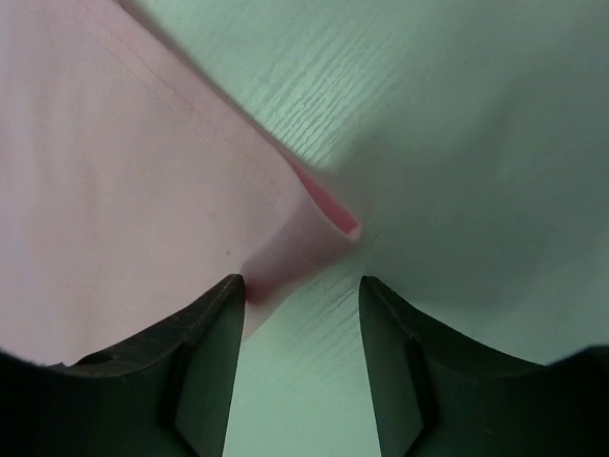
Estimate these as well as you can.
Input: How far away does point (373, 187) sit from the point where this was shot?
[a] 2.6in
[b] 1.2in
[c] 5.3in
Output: [c]
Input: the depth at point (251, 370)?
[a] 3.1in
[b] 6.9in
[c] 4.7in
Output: [b]
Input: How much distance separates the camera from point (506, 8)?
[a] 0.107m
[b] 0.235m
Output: [a]
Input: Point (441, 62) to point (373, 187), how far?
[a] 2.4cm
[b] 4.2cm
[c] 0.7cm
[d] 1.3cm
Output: [b]
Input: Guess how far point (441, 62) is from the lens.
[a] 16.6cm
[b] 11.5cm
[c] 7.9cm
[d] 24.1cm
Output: [b]
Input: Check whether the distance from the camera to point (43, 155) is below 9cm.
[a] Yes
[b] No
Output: [b]
